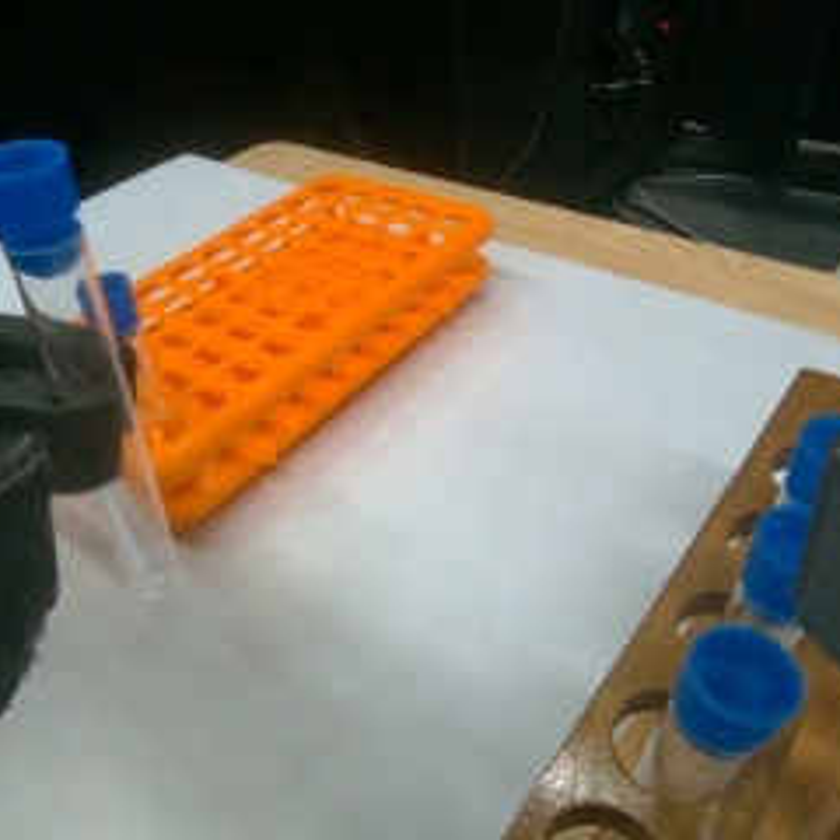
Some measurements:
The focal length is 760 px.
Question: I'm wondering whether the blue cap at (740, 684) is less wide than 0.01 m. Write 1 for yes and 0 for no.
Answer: 0

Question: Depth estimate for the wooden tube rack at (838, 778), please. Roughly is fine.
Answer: 14 cm

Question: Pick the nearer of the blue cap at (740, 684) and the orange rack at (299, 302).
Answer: the blue cap

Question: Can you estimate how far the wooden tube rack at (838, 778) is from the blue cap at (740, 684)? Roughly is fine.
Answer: 5 cm

